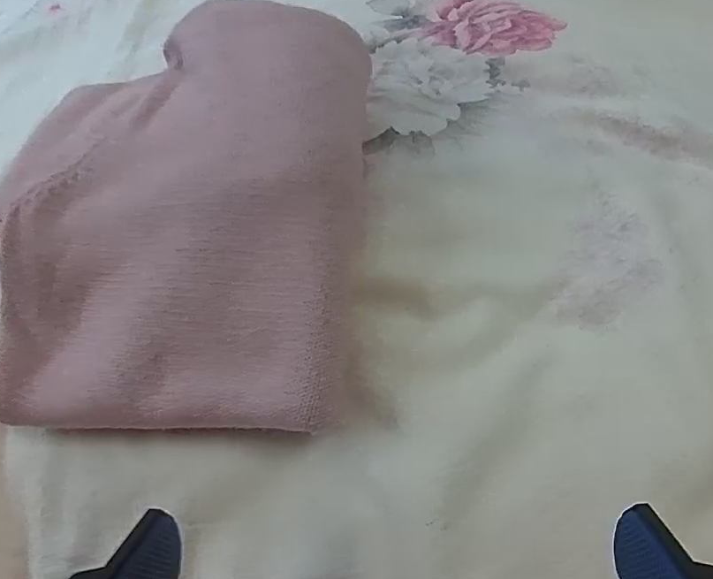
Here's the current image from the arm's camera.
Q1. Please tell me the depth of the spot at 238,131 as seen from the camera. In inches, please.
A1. 11.0 inches

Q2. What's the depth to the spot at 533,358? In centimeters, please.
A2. 27.2 centimeters

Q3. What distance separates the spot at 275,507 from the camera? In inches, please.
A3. 9.7 inches

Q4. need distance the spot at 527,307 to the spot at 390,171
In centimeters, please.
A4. 12.2 centimeters

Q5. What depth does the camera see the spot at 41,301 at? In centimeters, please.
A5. 25.9 centimeters

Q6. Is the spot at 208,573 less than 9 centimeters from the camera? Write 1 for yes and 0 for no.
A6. 0

